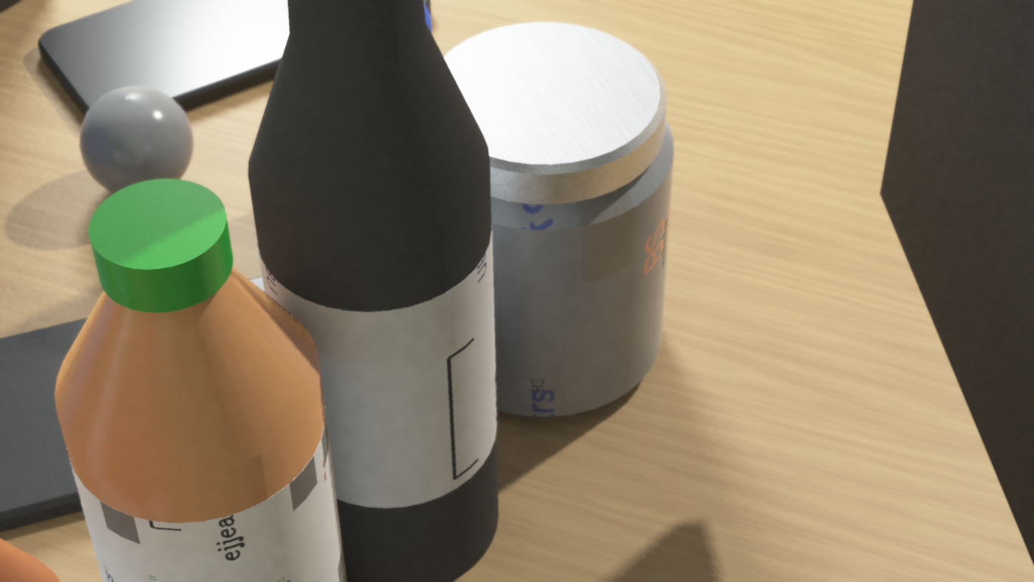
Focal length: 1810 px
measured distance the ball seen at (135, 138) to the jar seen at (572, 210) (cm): 18.7
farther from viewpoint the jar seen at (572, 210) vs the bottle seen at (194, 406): jar
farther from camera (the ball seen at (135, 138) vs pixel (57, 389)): ball seen at (135, 138)
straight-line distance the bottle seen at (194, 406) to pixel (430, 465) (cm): 9.8
